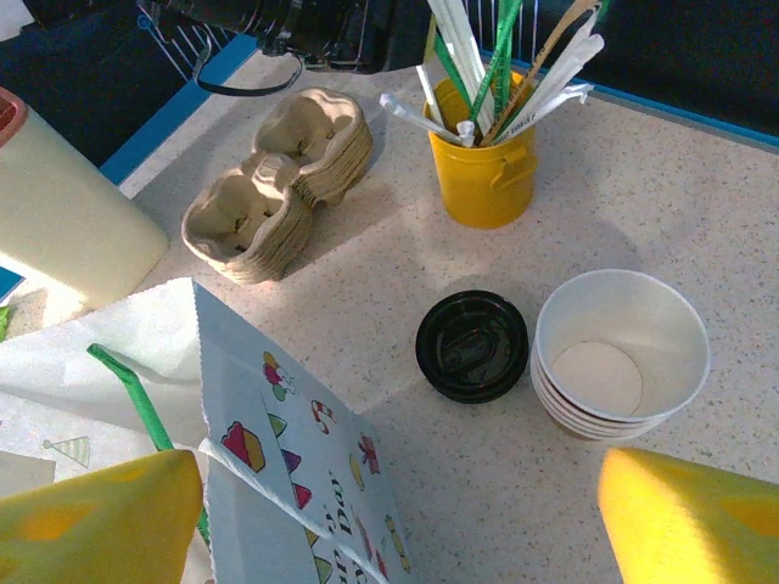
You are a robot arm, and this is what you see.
If the black lid near (471, 337) tows the straw near (144, 408) behind it, which way is the pair heading in the image, right or left?
=> Right.
A card covers exactly one half of the image, left or right. Which half must it be if the straw near (144, 408) is hidden?
=> Left.
Sideways bump of the black lid near (471, 337) with the gripper: trailing edge is right or left, camera view?
=> Left.
